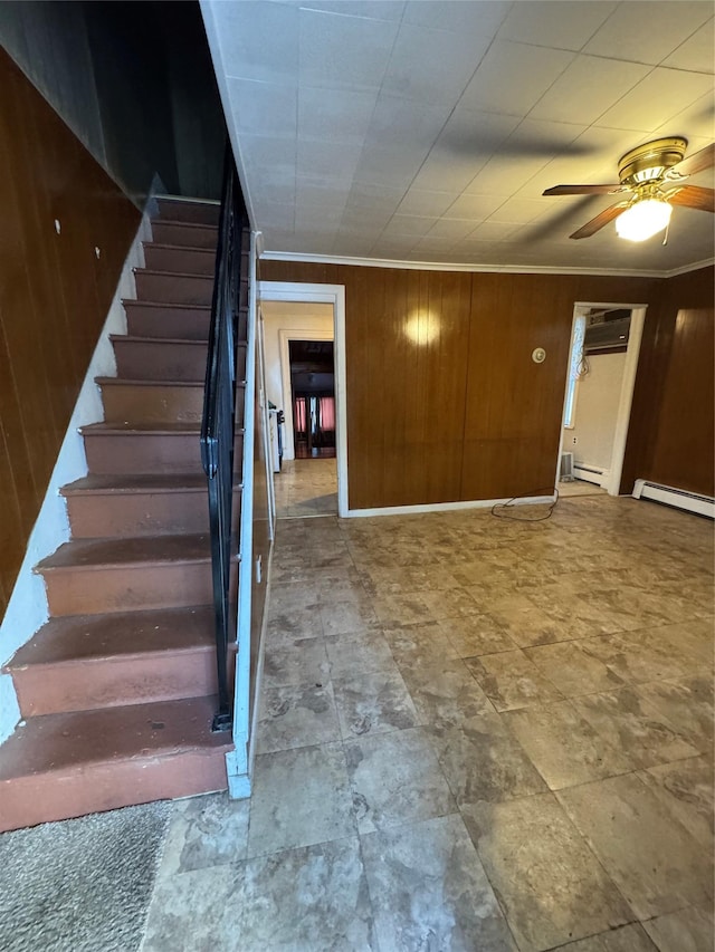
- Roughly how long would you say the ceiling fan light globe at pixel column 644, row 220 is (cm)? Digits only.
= 23.2
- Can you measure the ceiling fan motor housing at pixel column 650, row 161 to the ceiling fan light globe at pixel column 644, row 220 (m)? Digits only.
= 0.210
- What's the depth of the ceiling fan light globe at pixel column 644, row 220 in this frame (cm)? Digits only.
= 170.1
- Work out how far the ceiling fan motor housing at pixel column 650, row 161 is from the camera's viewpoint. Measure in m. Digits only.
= 1.674
